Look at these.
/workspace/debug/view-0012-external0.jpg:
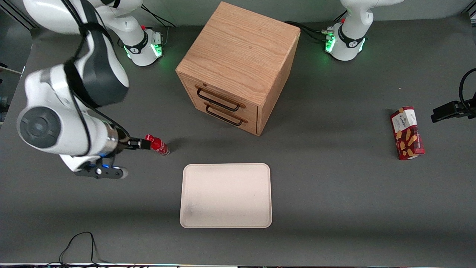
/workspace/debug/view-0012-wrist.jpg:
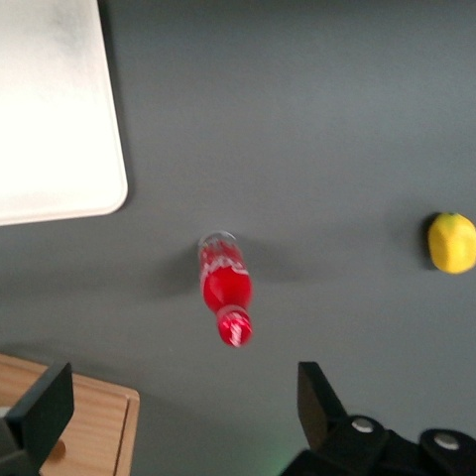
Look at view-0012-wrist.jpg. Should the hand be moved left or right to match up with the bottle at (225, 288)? right
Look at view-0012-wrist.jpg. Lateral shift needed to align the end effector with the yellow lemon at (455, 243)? 0.311 m right
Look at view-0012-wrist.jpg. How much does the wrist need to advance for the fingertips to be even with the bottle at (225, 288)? 0.204 m
